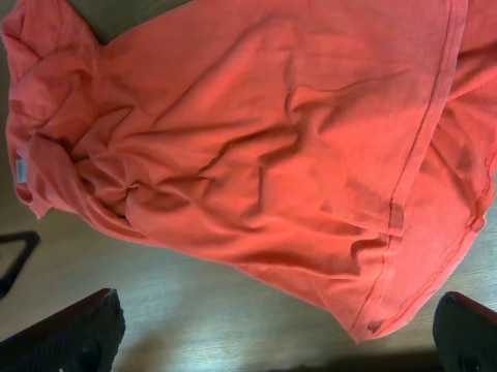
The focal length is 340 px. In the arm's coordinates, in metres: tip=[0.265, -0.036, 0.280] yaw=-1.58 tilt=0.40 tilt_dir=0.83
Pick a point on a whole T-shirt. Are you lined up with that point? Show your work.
Whole T-shirt: pixel (275, 137)
Spot straight below the gripper: (358, 178)
Gap right in the picture ≈ -0.092 m
Gap up in the picture ≈ 0.041 m
Picture right, in the arm's axes = (cos(yaw), sin(yaw)) = (cos(-1.58), sin(-1.58)) = (-0.009, -1.000)
Picture up, in the arm's axes = (-sin(yaw), cos(yaw)) = (1.000, -0.009)
Move = gap right × picture right + gap up × picture up = -0.092 × (-0.009, -1.000) + 0.041 × (1.000, -0.009) = (0.042, 0.092) m
Goal = tip + move = (0.265, -0.036) + (0.042, 0.092) = (0.307, 0.056) m
Length of the move = √(0.042² + 0.092²) = 0.101 m
Lined up (within 0.02 m)? 0.101 ≥ 0.02, so no
